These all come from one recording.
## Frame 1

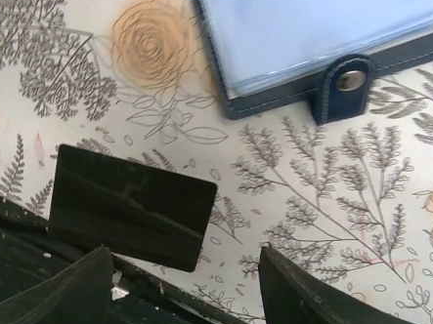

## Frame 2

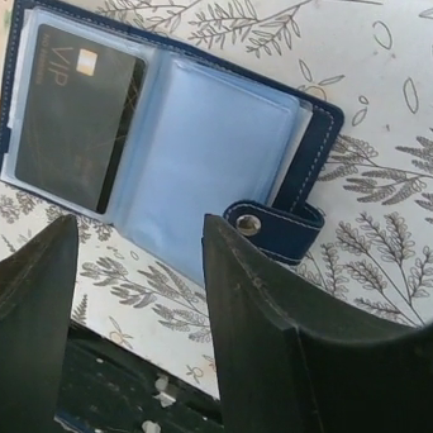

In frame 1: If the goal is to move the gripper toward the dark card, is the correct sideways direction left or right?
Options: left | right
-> left
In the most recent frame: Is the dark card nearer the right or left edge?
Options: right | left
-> left
